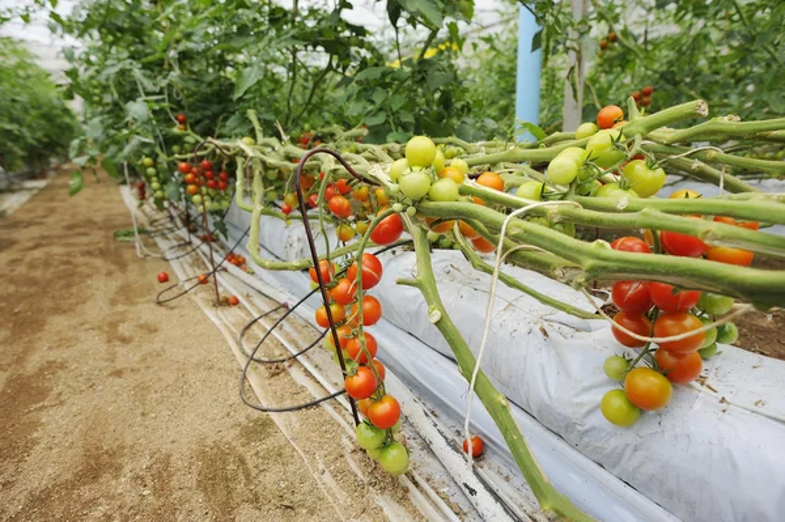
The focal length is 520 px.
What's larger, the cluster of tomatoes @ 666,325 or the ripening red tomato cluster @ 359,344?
Taking the cluster of tomatoes @ 666,325 and the ripening red tomato cluster @ 359,344 at their real sizes, the bigger is the ripening red tomato cluster.
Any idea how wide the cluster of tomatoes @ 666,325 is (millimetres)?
The real-world width of the cluster of tomatoes @ 666,325 is close to 80 mm.
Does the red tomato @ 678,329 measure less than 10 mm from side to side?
no
